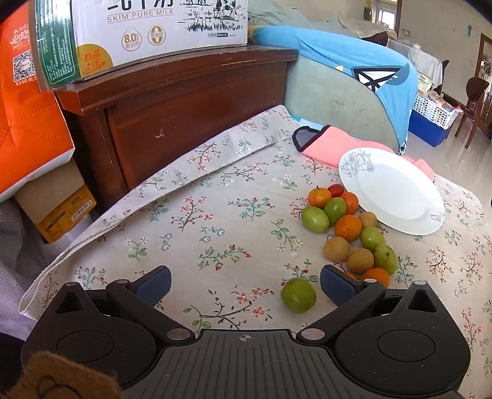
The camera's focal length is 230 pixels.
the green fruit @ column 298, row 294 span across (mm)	28
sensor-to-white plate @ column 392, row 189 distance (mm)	323
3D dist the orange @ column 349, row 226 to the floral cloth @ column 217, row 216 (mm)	157
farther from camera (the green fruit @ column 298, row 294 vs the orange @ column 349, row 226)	orange
